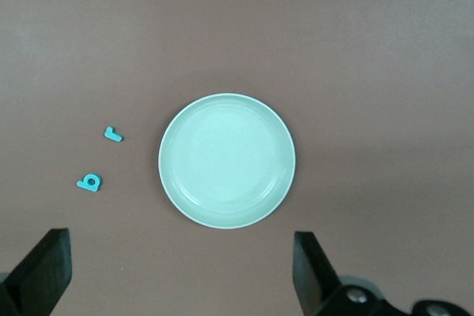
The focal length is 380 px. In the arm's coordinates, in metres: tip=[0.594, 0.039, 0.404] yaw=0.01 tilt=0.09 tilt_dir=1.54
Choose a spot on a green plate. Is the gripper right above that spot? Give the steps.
Green plate: at (227, 160)
Spot straight below the gripper: (199, 134)
Offset right in the picture ≈ 0.041 m
Offset up in the picture ≈ -0.039 m
Picture right, in the arm's axes = (cos(yaw), sin(yaw)) = (cos(0.01), sin(0.01)) = (1.000, 0.010)
Picture up, in the arm's axes = (-sin(yaw), cos(yaw)) = (-0.010, 1.000)
Move = offset right * picture right + offset up * picture up = 0.041 * (1.000, 0.010) + (-0.039) * (-0.010, 1.000) = (0.041, -0.039) m
Target = tip + move = (0.594, 0.039) + (0.041, -0.039) = (0.635, 0.000) m
Length of the move = sqrt(0.041^2 + (-0.039)^2) = 0.057 m
Lined up (within 0.02 m)? 0.057 >= 0.02, so no
